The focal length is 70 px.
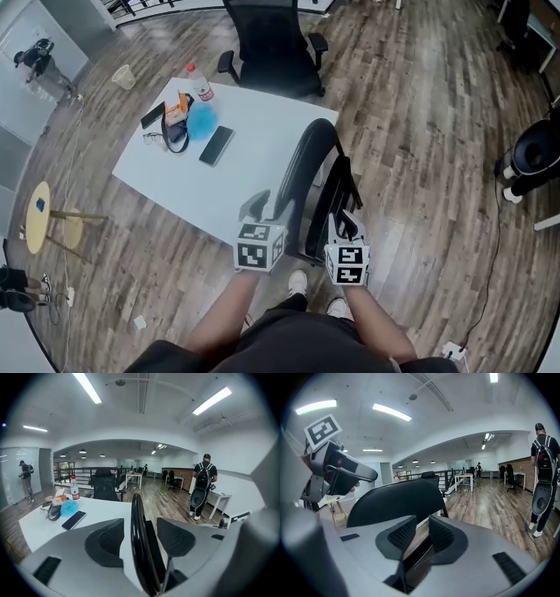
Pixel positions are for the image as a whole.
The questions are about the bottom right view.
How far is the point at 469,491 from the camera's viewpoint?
2546 mm

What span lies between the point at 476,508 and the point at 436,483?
1247mm

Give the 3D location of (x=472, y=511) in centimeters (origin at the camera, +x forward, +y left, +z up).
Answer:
(128.0, -125.5, -66.5)

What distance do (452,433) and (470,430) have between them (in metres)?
0.650

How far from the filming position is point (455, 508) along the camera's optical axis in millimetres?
1571

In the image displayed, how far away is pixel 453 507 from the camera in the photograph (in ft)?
5.382

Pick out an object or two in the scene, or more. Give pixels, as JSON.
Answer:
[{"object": "backrest", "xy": [396, 497]}]

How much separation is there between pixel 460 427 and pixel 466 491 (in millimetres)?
2692

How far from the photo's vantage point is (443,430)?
88.22 inches

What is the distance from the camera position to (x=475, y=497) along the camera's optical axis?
6.179 feet

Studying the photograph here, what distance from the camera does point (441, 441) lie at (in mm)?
2431

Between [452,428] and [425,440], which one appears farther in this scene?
[425,440]

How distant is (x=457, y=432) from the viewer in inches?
74.53

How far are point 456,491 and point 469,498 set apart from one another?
903mm

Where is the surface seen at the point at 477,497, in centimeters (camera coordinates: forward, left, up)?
(185.5, -196.1, -50.2)

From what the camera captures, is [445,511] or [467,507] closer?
[445,511]

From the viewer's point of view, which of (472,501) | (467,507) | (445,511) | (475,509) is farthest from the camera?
(472,501)

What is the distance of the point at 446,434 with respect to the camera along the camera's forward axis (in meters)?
2.220
